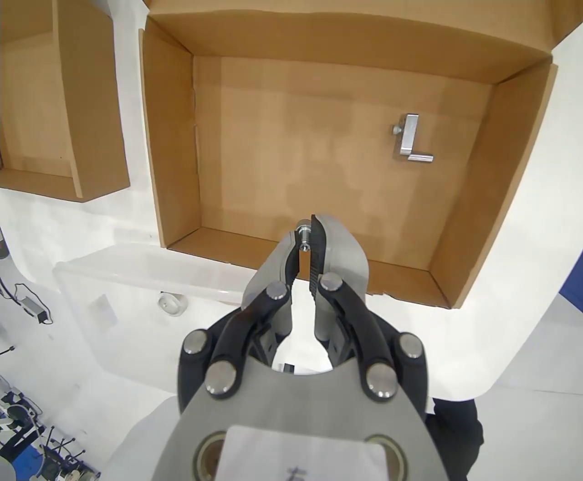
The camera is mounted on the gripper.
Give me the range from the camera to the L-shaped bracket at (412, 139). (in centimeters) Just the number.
20.0
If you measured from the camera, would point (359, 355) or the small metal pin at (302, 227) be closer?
point (359, 355)
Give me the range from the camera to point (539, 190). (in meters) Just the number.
0.219
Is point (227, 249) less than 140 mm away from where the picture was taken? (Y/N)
N
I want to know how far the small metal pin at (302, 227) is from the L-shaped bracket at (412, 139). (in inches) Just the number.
5.8
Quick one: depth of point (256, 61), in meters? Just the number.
0.215
